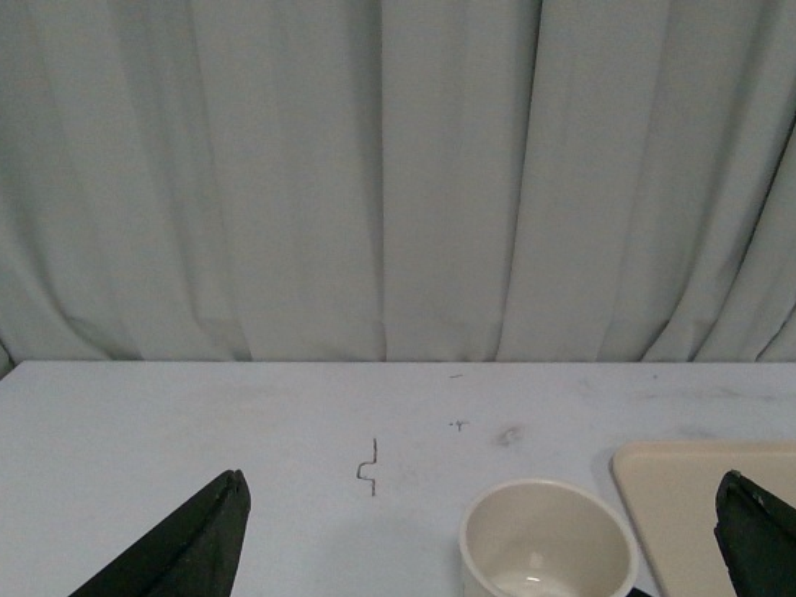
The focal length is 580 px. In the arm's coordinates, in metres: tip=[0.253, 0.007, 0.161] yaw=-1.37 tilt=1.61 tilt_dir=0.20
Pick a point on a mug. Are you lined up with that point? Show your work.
Mug: at (548, 584)
Spot straight below the gripper: below the image
Error right in the image ≈ 0.086 m
Error up in the image ≈ 0.191 m
Image right, in the arm's axes = (cos(yaw), sin(yaw)) = (cos(-1.37), sin(-1.37)) = (0.199, -0.980)
Image up, in the arm's axes = (-sin(yaw), cos(yaw)) = (0.980, 0.199)
Move = error right × image right + error up × image up = 0.086 × (0.199, -0.980) + 0.191 × (0.980, 0.199) = (0.204, -0.046) m
New position = tip + move = (0.253, 0.007) + (0.204, -0.046) = (0.457, -0.039) m
Length of the move = √(0.204² + (-0.046)²) = 0.209 m
Lined up (within 0.02 m)? 0.209 ≥ 0.02, so no
